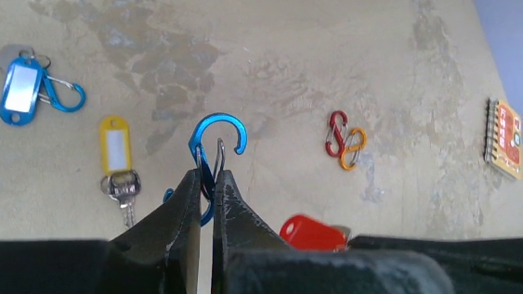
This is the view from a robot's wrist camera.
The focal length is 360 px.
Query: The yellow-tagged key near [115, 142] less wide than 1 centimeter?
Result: No.
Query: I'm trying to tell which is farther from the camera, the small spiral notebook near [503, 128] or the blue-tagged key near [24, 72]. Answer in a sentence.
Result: Of the small spiral notebook near [503, 128] and the blue-tagged key near [24, 72], the camera is farther from the small spiral notebook.
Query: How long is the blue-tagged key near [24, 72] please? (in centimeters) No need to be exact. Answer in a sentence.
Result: Lengthwise, the blue-tagged key near [24, 72] comes in at around 5 centimeters.
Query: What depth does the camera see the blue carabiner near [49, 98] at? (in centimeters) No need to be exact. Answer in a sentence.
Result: In camera coordinates, the blue carabiner near [49, 98] has a depth of 26 centimeters.
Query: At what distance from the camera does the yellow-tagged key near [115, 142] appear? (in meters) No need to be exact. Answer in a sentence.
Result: From the lens, the yellow-tagged key near [115, 142] is about 0.28 meters away.
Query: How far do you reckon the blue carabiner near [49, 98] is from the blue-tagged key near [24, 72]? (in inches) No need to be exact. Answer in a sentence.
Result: The estimated distance from the blue-tagged key near [24, 72] to the blue carabiner near [49, 98] is 1 inch.
